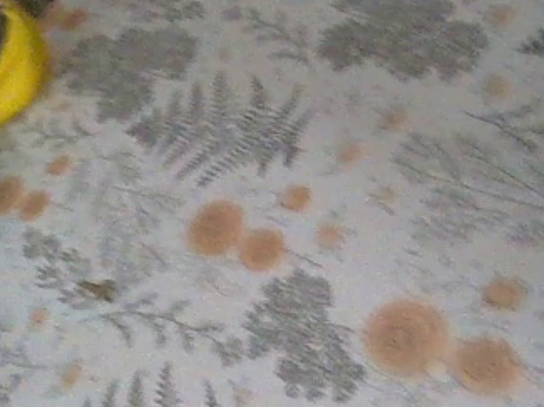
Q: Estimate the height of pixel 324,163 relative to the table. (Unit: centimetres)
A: 0.0 cm
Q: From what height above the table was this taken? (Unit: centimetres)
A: 32.0 cm
